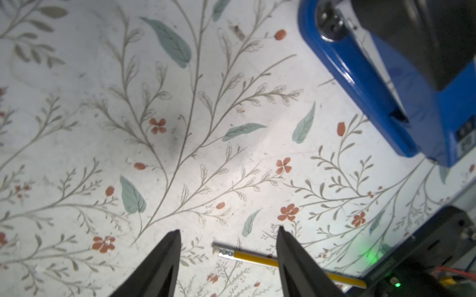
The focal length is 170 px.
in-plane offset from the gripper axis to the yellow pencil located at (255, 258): 2.3 cm right, 7.9 cm down
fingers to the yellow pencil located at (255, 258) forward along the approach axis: 3.8 cm
